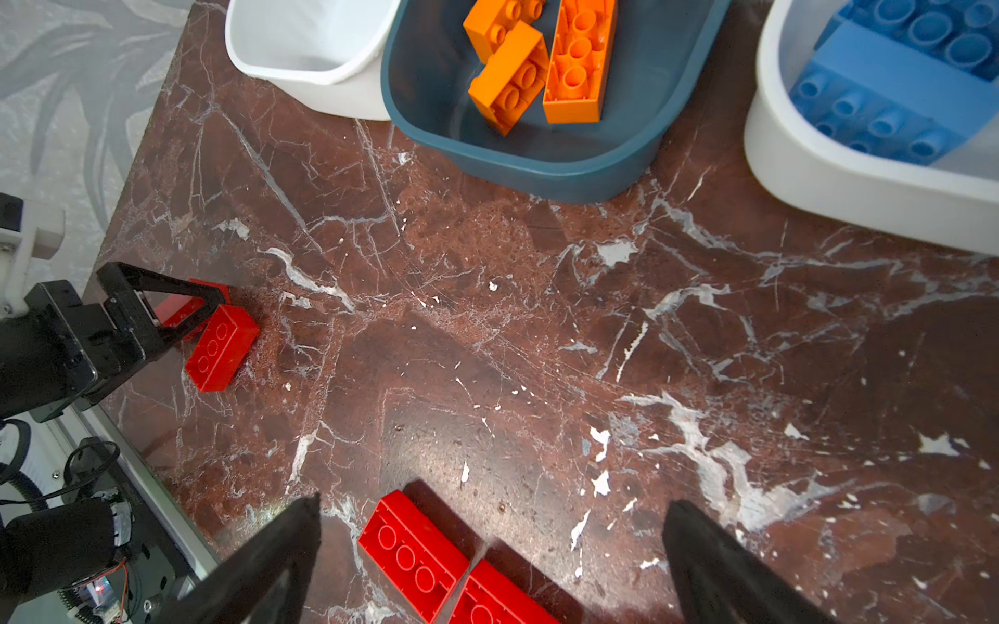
Suppose the robot picks up the orange brick at <584, 50>, then the red lego at <421, 562>. Which way does its hand move between the picks, right or left?
Answer:
left
Would the part of the white tub at <789, 144> survive a crop that discards the right half of the image?
Answer:
no
Would a robot be mistaken if it reported that the red lego at <421, 562> appears right of the orange brick at <584, 50> in the camera image?
Answer:
yes
Turning the picture 90 degrees anticlockwise into portrait, which half would hold the white tub at <789, 144>, the top or bottom?
Answer:
top
